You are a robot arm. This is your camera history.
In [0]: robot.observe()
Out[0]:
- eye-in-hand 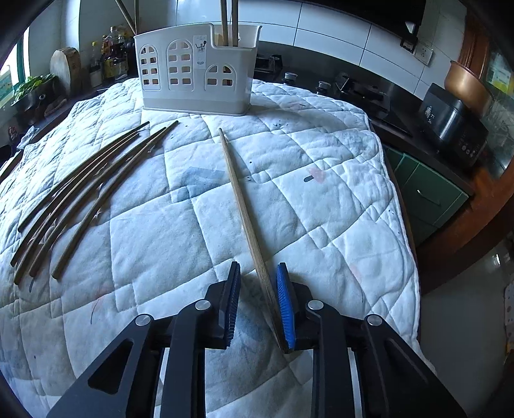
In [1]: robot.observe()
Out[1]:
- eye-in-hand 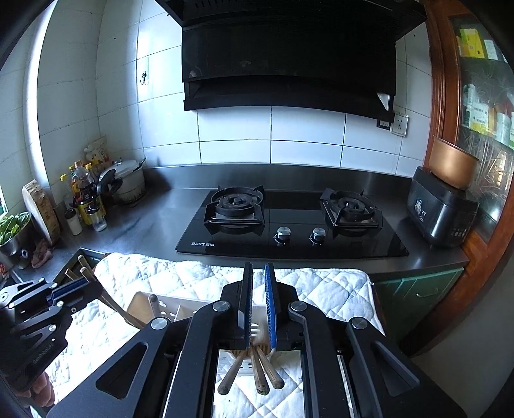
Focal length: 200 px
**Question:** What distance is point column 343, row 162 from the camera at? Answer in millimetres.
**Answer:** 836 millimetres

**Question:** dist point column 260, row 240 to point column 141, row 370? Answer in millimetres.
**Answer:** 560 millimetres

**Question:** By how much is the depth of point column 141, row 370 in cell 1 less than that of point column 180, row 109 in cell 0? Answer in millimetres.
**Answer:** 219 millimetres

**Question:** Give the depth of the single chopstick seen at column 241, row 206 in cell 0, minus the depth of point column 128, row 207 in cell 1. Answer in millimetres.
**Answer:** -623 millimetres

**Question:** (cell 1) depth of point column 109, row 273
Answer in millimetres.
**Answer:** 424 millimetres

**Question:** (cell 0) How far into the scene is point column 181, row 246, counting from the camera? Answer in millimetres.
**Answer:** 134 millimetres

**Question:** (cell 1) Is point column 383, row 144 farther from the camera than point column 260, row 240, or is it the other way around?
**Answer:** Point column 383, row 144

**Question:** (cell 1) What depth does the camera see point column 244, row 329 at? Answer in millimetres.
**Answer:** 71 millimetres

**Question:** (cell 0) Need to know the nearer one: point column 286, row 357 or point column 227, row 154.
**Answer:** Point column 286, row 357

